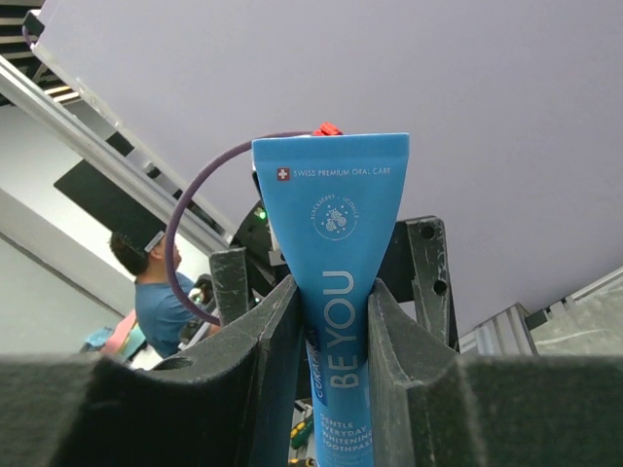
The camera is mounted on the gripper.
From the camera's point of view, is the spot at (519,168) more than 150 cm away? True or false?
false
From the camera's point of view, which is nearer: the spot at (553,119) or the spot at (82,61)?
It's the spot at (553,119).
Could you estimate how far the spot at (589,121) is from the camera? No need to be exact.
55 cm.
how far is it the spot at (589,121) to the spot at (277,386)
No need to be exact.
About 64 cm.
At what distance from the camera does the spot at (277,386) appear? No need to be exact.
That's 9 cm.
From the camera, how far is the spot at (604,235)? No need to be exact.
Around 63 cm.
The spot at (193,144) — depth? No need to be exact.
Estimated at 71 cm.
